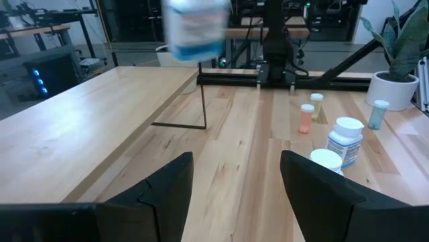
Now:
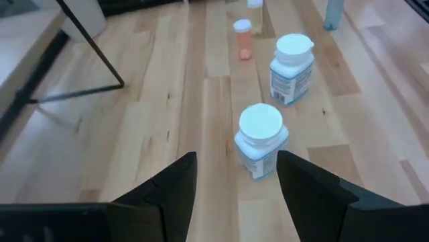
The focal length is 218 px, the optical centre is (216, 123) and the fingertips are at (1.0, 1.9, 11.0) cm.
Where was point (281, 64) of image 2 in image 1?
[338, 134]
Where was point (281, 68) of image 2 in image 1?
[337, 137]
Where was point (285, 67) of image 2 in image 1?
[341, 136]
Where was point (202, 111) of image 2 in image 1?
[267, 159]
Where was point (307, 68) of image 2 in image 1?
[357, 143]
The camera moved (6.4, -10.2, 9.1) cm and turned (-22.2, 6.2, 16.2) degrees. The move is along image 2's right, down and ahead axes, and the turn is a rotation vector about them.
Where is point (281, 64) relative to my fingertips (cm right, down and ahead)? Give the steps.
Match in image 1: (338, 134)
Lens distortion: small
Without the rotation = (338, 134) rotated by (22.2, -6.2, -16.2) degrees = (304, 16)
Disparity in y = 16 - 64 = -48 px
Pixels from centre = 16 - 123 = -107 px
Depth = (focal length × move down - pixels from centre × move ahead) / disparity = (218 × (-10.2) - (-107) × 9.1) / (-48) = (-2223.6 - (-973.7)) / (-48) = -1249.9 / (-48) = 26.0 cm
Right of the camera = (x - centre x) × depth / focal length = (281 - 216) × 26.0 / 218 = 7.8 cm
Down from the camera = (y - centre y) × depth / focal length = (64 - 123) × 26.0 / 218 = -7.0 cm
From the fingertips = (right, down, depth) - fingertips = (7.8, -7.0, 26.0) - (1.0, 1.9, 11.0) = (6.8, -8.9, 15.0) cm
Would the fingertips close on that exact spot? no
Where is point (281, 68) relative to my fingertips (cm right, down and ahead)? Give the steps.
Match in image 1: (337, 137)
Lens distortion: small
Without the rotation = (337, 137) rotated by (22.2, -6.2, -16.2) degrees = (303, 19)
Disparity in y = 19 - 68 = -49 px
Pixels from centre = 19 - 123 = -104 px
Depth = (focal length × move down - pixels from centre × move ahead) / disparity = (218 × (-10.2) - (-104) × 9.1) / (-49) = (-2223.6 - (-946.4)) / (-49) = -1277.2 / (-49) = 26.1 cm
Right of the camera = (x - centre x) × depth / focal length = (281 - 216) × 26.1 / 218 = 7.8 cm
Down from the camera = (y - centre y) × depth / focal length = (68 - 123) × 26.1 / 218 = -6.6 cm
From the fingertips = (right, down, depth) - fingertips = (7.8, -6.6, 26.1) - (1.0, 1.9, 11.0) = (6.8, -8.5, 15.1) cm
Would the fingertips close on that exact spot? no
